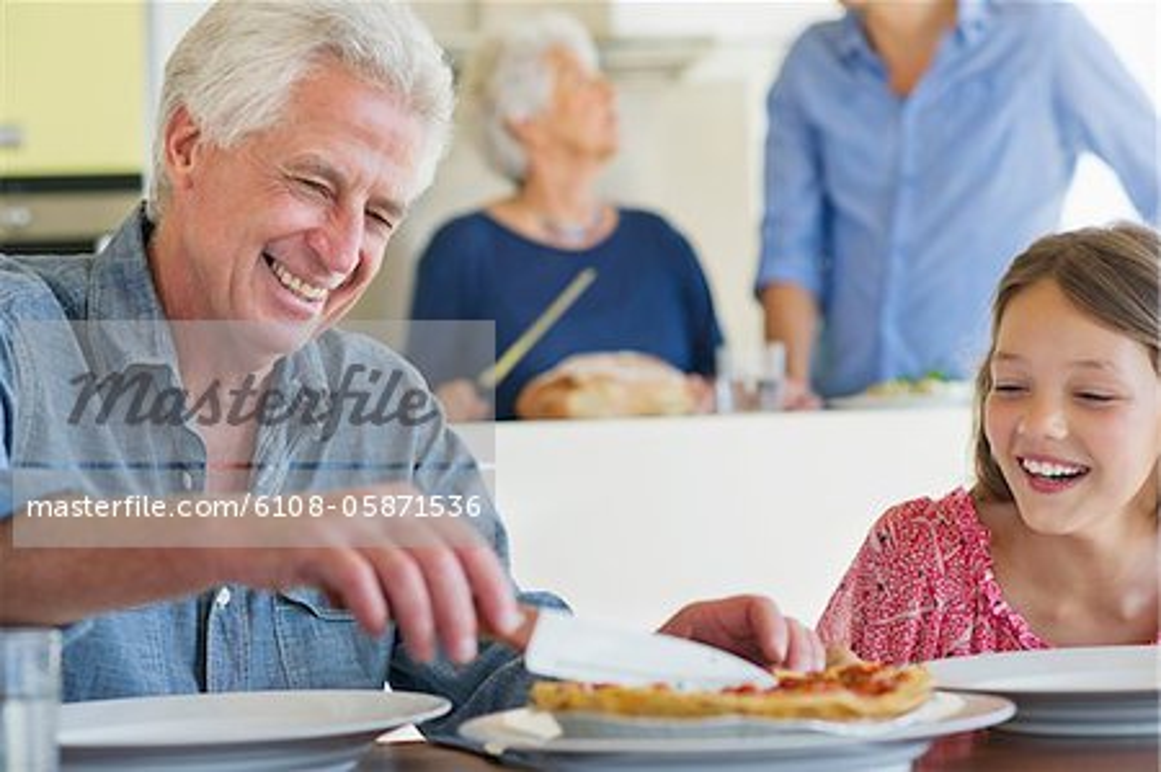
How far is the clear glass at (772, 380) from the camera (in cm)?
383.7
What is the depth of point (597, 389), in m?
3.788
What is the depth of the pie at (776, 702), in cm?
194.1
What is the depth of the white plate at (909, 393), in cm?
382.2
